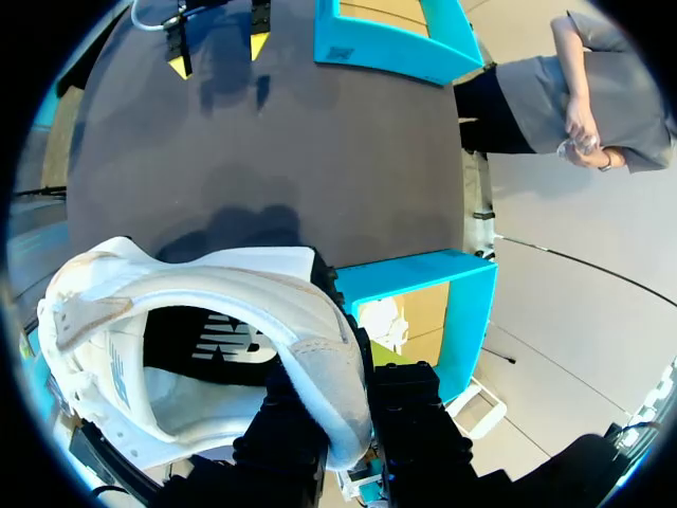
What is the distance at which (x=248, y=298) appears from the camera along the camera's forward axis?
0.074 metres

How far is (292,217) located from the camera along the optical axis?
364 millimetres

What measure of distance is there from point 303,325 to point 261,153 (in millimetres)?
341

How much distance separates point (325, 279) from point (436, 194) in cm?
39.6

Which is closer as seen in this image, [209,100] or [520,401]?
[209,100]

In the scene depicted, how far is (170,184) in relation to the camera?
0.272 m

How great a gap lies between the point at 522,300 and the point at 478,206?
79.6 centimetres

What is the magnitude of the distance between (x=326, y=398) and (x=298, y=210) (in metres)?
0.340

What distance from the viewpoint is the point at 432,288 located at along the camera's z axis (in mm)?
498

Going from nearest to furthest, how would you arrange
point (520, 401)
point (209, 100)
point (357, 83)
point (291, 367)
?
1. point (291, 367)
2. point (209, 100)
3. point (357, 83)
4. point (520, 401)

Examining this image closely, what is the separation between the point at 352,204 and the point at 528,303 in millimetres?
1609

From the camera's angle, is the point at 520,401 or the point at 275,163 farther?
the point at 520,401

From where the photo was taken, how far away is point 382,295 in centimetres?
29.6

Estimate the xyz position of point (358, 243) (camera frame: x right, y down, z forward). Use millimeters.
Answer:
(8, -30, 416)

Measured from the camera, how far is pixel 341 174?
0.371m

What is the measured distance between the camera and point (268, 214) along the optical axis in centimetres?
34.9

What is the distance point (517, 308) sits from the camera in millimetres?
1367

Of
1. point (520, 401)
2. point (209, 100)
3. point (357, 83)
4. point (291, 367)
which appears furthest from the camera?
point (520, 401)

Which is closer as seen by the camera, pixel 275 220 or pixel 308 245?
pixel 275 220

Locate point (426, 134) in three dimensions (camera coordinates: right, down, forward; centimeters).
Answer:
(15.5, -26.5, 40.2)

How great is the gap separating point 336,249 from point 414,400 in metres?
0.349

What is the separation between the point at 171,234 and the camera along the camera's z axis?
0.294 meters

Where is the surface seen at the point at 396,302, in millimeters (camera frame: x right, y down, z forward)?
(92, 91, 472)
